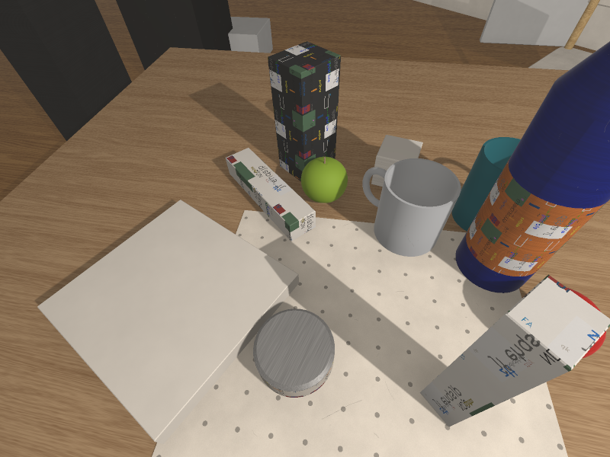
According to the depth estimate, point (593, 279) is 16.0 inches from the camera.
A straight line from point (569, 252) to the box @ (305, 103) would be 16.2 inches long.
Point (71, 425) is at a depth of 12.6 inches.
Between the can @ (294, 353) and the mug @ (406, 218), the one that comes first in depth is the can.
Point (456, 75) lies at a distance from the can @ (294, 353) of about 29.4 inches.
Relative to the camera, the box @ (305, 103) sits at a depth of 16.7 inches.
